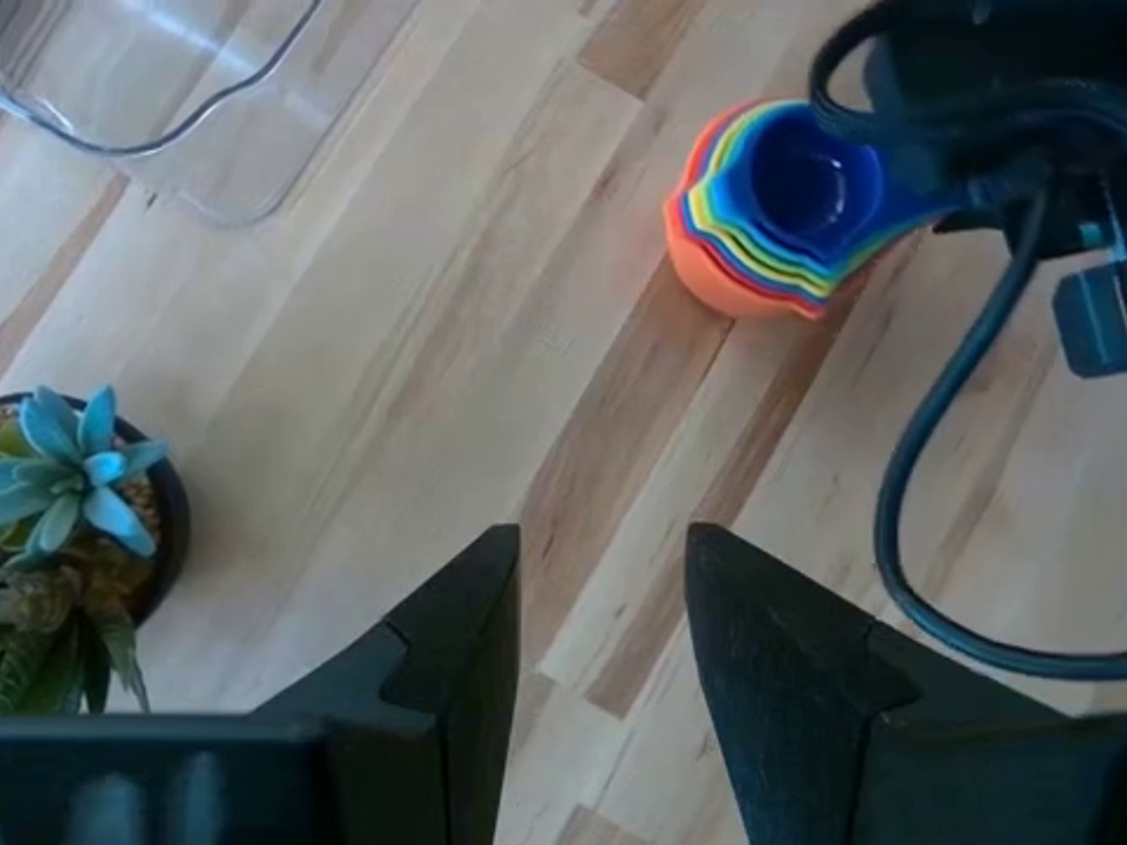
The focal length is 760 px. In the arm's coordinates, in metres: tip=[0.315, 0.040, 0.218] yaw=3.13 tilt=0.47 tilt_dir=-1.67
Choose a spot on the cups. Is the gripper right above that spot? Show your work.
Cups: at (771, 207)
Going straight down, the gripper lands at: (545, 536)
Offset right in the picture: about 0.084 m
Offset up in the picture: about 0.125 m
Picture right, in the arm's axes = (cos(yaw), sin(yaw)) = (cos(3.13), sin(3.13)) = (-1.000, 0.012)
Picture up, in the arm's axes = (-sin(yaw), cos(yaw)) = (-0.012, -1.000)
Move = offset right * picture right + offset up * picture up = 0.084 * (-1.000, 0.012) + 0.125 * (-0.012, -1.000) = (-0.086, -0.124) m
New position = tip + move = (0.315, 0.040) + (-0.086, -0.124) = (0.229, -0.084) m
Distance to move = sqrt((-0.086)^2 + (-0.124)^2) = 0.151 m
Lined up (within 0.02 m)? 0.151 >= 0.02, so no
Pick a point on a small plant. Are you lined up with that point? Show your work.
Small plant: at (10, 552)
Going straight down, the gripper lands at: (545, 536)
Offset right in the picture: about -0.180 m
Offset up in the picture: about -0.004 m
Picture right, in the arm's axes = (cos(yaw), sin(yaw)) = (cos(3.13), sin(3.13)) = (-1.000, 0.012)
Picture up, in the arm's axes = (-sin(yaw), cos(yaw)) = (-0.012, -1.000)
Move = offset right * picture right + offset up * picture up = -0.180 * (-1.000, 0.012) + (-0.004) * (-0.012, -1.000) = (0.180, 0.002) m
New position = tip + move = (0.315, 0.040) + (0.180, 0.002) = (0.495, 0.042) m
Distance to move = sqrt(0.180^2 + 0.002^2) = 0.180 m
Lined up (within 0.02 m)? 0.180 >= 0.02, so no
